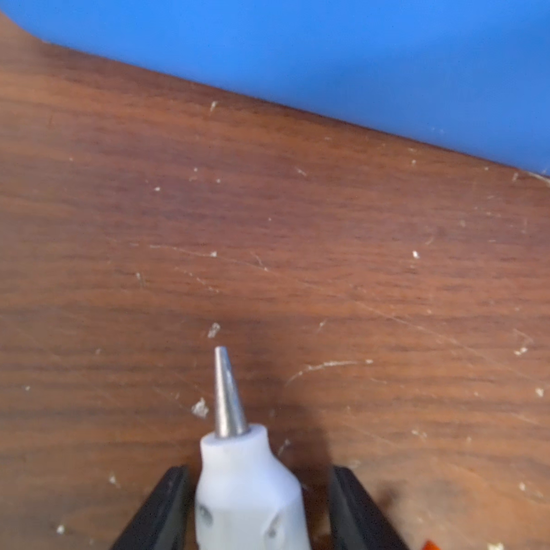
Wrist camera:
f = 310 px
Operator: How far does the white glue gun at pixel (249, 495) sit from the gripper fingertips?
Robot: 0.7 inches
